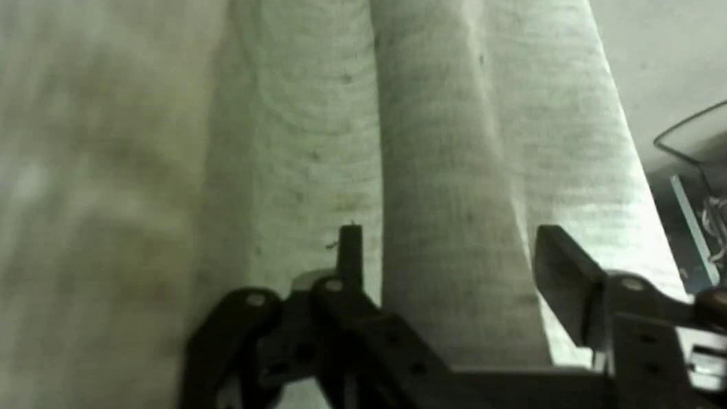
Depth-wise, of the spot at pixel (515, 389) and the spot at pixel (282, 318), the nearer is the spot at pixel (515, 389).
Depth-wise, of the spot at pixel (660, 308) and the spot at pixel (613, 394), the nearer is the spot at pixel (613, 394).
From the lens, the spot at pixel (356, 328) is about 10 cm away.
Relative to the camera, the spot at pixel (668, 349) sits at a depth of 9 cm.
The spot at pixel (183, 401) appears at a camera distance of 9 cm.
